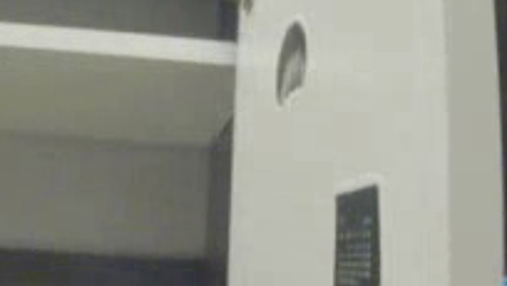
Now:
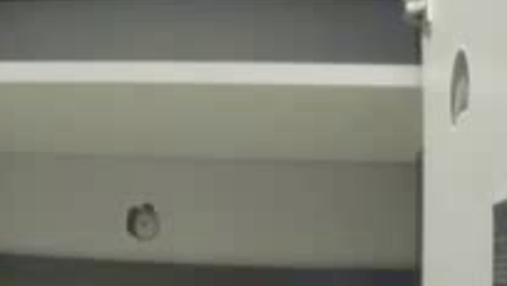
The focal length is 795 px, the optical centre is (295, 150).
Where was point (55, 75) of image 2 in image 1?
out of view
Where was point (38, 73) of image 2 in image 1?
out of view
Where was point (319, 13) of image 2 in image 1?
out of view
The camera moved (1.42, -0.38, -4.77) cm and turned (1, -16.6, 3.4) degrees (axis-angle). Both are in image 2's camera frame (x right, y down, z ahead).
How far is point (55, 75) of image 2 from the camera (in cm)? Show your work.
In image 1: out of view, so can't triangulate
Depth by eye ~ 53.0 cm
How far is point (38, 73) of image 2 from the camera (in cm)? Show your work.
In image 1: out of view, so can't triangulate
Depth by eye ~ 53.0 cm
